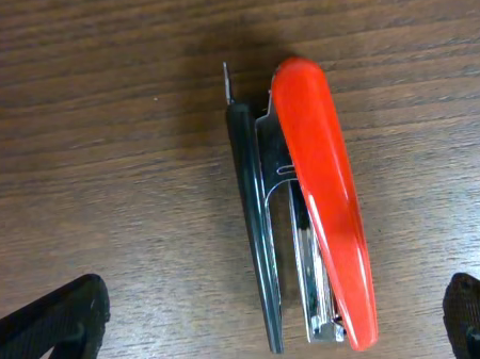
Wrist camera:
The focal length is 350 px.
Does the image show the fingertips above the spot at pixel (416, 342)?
yes
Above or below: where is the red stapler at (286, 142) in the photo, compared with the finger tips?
above
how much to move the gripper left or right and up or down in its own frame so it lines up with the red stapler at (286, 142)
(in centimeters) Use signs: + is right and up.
0.3, 3.5
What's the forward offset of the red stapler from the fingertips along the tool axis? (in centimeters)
2.2
